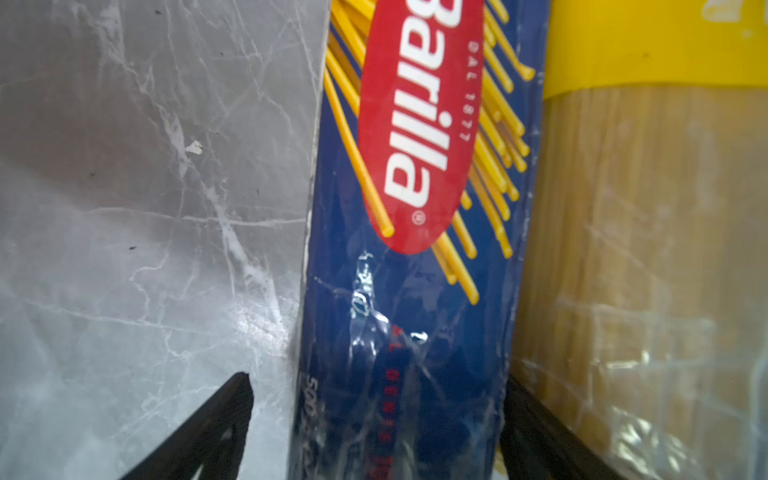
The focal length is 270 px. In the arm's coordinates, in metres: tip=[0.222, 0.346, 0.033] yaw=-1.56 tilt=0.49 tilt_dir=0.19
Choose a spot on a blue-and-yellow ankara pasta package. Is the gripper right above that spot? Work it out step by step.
Blue-and-yellow ankara pasta package: at (433, 72)
Spot straight below the gripper: (377, 387)
Gap right in the picture ≈ 0.016 m
Gap up in the picture ≈ 0.092 m
Picture right, in the arm's axes = (cos(yaw), sin(yaw)) = (cos(-1.56), sin(-1.56)) = (0.011, -1.000)
Picture up, in the arm's axes = (-sin(yaw), cos(yaw)) = (1.000, 0.011)
Move = gap right × picture right + gap up × picture up = 0.016 × (0.011, -1.000) + 0.092 × (1.000, 0.011) = (0.092, -0.015) m
Goal = tip + move = (0.222, 0.346) + (0.092, -0.015) = (0.314, 0.331) m
Distance to move = √(0.092² + (-0.015)²) = 0.093 m
Lined up (within 0.02 m)? 0.093 ≥ 0.02, so no
